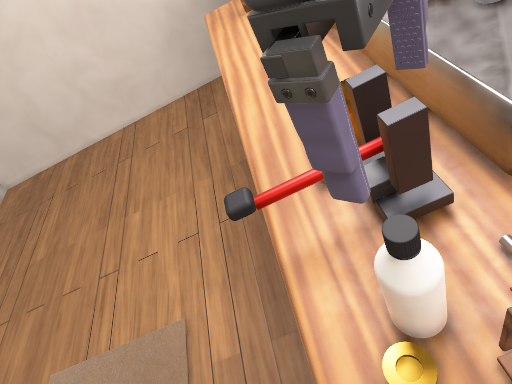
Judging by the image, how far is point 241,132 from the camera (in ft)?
2.924

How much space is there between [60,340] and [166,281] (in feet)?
2.275

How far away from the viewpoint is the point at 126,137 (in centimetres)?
324.6

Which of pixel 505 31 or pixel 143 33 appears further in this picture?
pixel 143 33

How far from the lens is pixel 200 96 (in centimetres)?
316.0

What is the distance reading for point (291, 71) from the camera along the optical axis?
0.132m

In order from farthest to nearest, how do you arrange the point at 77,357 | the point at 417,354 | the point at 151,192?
the point at 151,192, the point at 77,357, the point at 417,354

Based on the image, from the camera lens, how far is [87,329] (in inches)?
74.02

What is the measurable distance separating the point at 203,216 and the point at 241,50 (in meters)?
1.115

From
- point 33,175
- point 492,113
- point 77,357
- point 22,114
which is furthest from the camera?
point 33,175

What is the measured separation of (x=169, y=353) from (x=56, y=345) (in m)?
0.797

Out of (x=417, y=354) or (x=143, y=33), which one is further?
(x=143, y=33)

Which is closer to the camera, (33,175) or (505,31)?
(505,31)

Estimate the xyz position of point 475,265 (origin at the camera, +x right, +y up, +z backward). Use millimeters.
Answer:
(292, -98, -456)

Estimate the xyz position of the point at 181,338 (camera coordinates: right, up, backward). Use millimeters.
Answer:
(-345, -678, -1584)

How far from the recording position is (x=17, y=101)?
3053 mm

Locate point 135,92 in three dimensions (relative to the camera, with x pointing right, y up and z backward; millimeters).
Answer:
(-1130, 933, -3209)

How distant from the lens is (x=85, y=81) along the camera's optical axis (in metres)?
3.055

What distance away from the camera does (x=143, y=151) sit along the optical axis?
9.612 feet

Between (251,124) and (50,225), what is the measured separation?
8.339 ft

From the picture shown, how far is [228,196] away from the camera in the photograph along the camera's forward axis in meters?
0.522

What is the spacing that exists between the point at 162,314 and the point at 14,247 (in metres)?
1.826

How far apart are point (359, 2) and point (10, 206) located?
13.187 ft
